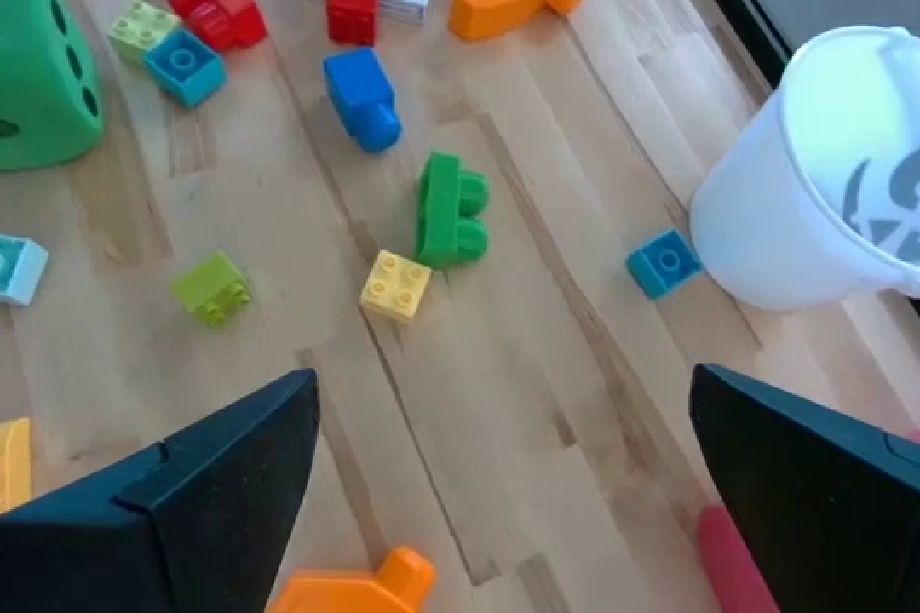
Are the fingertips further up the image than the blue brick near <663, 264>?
No.
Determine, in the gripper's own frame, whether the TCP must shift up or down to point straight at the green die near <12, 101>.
Up.
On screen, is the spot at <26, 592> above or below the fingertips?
Below.
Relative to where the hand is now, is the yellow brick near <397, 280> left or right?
Left.
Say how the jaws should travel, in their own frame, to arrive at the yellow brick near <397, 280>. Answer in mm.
51mm left, 43mm down, 206mm forward.
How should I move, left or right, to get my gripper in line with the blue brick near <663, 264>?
Right.
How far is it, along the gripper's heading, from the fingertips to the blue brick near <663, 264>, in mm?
Approximately 236mm.
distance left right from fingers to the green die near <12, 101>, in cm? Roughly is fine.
24cm left.
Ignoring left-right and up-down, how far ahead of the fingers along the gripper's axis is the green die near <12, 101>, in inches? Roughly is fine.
Approximately 8in.
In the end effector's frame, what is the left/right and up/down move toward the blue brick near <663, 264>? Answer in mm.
110mm right, 43mm down.
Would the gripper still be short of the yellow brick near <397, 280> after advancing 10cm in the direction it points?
Yes.
